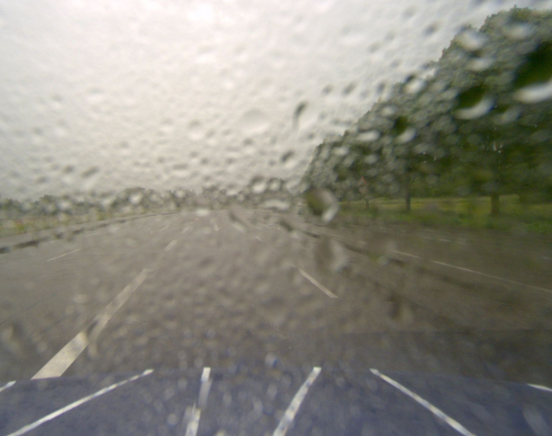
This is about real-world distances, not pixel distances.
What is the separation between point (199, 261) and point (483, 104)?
19.0 m

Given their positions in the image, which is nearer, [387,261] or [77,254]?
[387,261]

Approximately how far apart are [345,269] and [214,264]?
325 cm

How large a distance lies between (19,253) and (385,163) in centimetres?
3060

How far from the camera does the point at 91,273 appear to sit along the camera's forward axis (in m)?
7.42

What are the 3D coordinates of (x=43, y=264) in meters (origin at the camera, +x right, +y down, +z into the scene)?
(-7.01, 1.43, 8.65)

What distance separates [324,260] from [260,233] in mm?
7066

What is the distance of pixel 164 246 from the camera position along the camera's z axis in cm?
1199

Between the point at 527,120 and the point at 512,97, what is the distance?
1661 mm

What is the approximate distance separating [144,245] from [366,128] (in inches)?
1030

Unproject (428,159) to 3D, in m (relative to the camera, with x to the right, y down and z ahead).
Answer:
(11.52, -4.72, 28.87)

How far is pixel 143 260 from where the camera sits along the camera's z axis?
8.89m

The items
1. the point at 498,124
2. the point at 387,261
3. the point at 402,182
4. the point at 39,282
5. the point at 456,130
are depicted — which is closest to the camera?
the point at 39,282

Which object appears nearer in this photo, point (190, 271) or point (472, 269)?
point (190, 271)

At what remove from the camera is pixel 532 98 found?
1622 centimetres

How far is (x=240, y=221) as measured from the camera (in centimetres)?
2489

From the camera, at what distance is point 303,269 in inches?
322

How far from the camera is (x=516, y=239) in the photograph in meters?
14.5

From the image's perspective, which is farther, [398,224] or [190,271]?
[398,224]

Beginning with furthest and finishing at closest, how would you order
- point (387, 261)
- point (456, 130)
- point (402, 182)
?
1. point (402, 182)
2. point (456, 130)
3. point (387, 261)

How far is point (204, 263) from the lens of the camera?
890cm

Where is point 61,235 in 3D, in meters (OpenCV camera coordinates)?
(-11.48, 0.99, 15.49)

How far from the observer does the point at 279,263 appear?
348 inches
